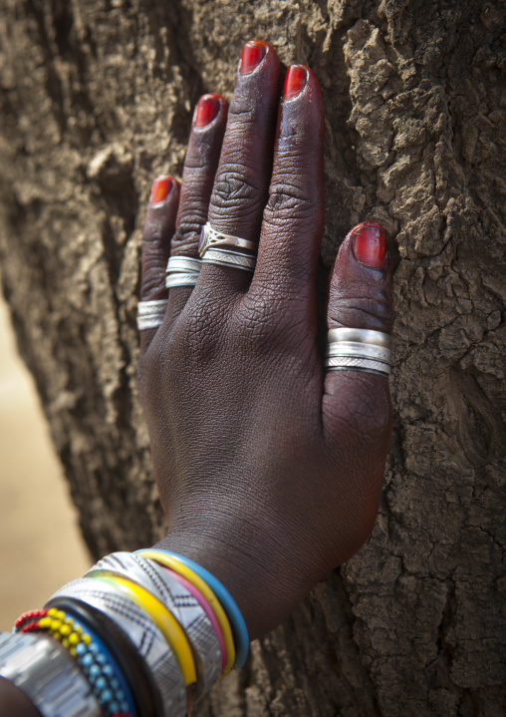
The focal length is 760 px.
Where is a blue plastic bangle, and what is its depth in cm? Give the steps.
Location: (225, 604)
Edge pixels: (159, 547), (247, 655)
Span in the image = √((247 − 159)² + (655 − 547)²) = 139 px
Physical span ≈ 5.2 cm
Distance from the camera = focal length × physical span ÷ span in the image = 760 × 5.2 ÷ 139 = 28.4 cm
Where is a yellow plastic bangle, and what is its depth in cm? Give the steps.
Location: (207, 596)
Edge pixels: (154, 549), (234, 661)
Span in the image = √((234 − 154)² + (661 − 549)²) = 138 px
Physical span ≈ 5.1 cm
Distance from the camera = focal length × physical span ÷ span in the image = 760 × 5.1 ÷ 138 = 28.1 cm
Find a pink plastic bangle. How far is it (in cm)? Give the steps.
Location: (205, 609)
Edge pixels: (163, 565), (224, 668)
Span in the image = √((224 − 163)² + (668 − 565)²) = 120 px
Physical span ≈ 4.4 cm
Distance from the camera = focal length × physical span ÷ span in the image = 760 × 4.4 ÷ 120 = 27.9 cm
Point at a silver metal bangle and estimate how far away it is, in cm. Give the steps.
Location: (177, 609)
Edge pixels: (126, 552), (220, 673)
Span in the image = √((220 − 126)² + (673 − 552)²) = 153 px
Physical span ≈ 5.6 cm
Distance from the camera = focal length × physical span ÷ span in the image = 760 × 5.6 ÷ 153 = 27.8 cm
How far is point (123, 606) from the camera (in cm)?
26.7
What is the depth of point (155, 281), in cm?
36.9
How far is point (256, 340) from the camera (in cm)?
31.6
